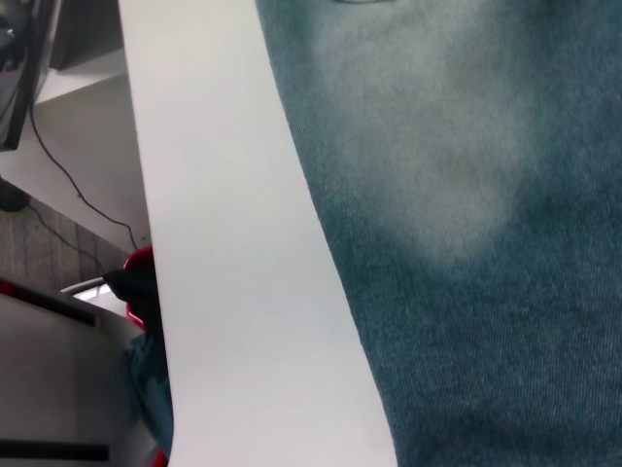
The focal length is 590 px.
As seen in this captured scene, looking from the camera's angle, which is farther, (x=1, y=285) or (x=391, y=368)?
(x=1, y=285)

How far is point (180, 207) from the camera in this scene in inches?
11.96

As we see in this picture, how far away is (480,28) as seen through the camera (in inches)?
10.86

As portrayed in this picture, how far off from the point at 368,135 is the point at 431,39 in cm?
5.6

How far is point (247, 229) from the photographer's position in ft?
0.946

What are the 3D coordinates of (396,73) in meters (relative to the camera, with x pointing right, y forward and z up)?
(0.038, 0.285, 0.078)

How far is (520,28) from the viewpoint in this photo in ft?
0.891

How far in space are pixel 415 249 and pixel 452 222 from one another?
0.020 m

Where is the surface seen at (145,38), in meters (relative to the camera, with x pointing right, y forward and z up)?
(-0.100, 0.344, 0.114)

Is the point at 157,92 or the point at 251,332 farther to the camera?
the point at 157,92

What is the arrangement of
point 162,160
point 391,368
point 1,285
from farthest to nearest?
point 1,285 > point 162,160 > point 391,368

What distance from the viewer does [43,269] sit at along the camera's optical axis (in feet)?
5.552

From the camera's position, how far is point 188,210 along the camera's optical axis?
30.2 centimetres

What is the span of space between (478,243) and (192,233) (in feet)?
0.456

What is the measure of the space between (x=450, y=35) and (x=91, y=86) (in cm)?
62.0

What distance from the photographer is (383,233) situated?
0.857 feet

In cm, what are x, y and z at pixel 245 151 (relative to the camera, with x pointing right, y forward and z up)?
(-3.7, 30.4, 4.3)

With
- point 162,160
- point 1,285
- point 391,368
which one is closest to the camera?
point 391,368

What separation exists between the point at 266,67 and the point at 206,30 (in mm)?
49

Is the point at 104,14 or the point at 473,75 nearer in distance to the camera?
the point at 473,75

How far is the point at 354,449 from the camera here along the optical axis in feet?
0.791

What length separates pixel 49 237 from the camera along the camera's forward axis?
1716 mm

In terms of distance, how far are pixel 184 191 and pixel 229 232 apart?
3.7cm
